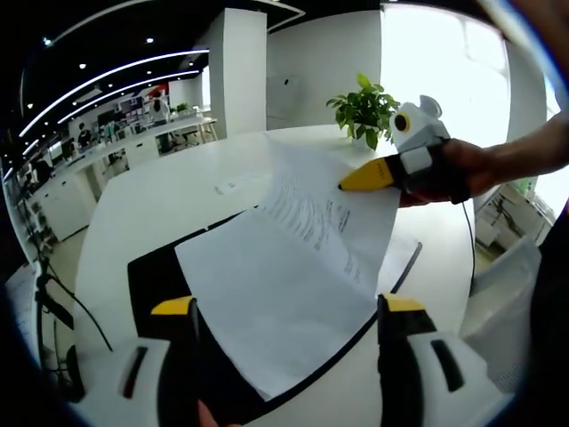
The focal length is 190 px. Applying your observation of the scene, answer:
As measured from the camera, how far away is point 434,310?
191 millimetres

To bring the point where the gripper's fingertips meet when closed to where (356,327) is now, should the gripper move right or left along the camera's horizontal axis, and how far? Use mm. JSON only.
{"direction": "right", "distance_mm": 83}

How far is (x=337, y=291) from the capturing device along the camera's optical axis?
0.234 m

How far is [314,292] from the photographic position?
23.5 cm

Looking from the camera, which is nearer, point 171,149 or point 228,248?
point 228,248

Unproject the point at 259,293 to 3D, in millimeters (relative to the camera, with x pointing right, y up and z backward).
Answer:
(-38, -107, -236)

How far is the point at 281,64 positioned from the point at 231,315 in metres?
3.820

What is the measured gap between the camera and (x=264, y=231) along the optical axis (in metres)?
0.333

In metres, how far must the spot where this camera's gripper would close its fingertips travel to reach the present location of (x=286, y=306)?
0.120

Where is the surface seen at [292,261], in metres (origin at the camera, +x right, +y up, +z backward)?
(0.008, -0.072, -0.279)

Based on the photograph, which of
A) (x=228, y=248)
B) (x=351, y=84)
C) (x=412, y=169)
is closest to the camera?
(x=412, y=169)

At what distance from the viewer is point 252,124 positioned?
2.770 meters

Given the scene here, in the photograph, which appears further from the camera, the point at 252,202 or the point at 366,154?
the point at 366,154

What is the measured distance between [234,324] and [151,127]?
4700 mm

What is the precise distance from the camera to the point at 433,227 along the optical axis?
13.91 inches

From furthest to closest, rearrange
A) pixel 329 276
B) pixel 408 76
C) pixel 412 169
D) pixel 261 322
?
pixel 408 76, pixel 329 276, pixel 261 322, pixel 412 169

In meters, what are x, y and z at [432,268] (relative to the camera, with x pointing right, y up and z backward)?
(0.268, -0.100, -0.258)

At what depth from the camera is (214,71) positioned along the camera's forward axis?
2103mm

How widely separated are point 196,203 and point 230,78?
8.562 ft

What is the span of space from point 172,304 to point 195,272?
0.197m

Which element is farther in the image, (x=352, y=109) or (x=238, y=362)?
(x=352, y=109)

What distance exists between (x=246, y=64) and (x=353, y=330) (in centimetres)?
311.3

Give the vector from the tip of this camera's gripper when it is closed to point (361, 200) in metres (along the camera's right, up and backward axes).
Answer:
(0.069, 0.072, -0.058)

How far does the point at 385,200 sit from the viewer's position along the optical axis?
0.536 ft

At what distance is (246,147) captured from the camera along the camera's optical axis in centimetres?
80.2

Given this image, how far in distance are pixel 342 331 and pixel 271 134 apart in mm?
1045

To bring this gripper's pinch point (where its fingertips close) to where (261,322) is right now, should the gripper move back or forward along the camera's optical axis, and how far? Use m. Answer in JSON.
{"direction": "forward", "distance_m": 0.086}
